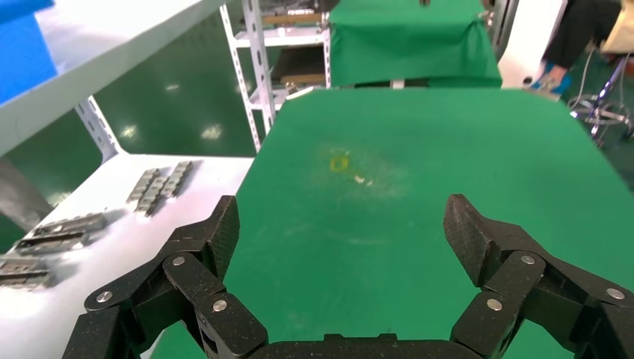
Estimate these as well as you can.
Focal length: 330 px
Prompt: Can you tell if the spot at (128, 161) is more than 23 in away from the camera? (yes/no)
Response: Yes.

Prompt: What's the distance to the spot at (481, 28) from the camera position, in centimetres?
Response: About 144.3 cm.

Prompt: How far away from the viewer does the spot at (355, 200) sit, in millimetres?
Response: About 571 mm.

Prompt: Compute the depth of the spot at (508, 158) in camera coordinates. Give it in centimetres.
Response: About 63.0 cm.

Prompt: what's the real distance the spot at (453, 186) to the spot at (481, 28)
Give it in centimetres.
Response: About 121.2 cm.

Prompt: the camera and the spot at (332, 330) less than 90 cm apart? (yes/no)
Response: Yes.

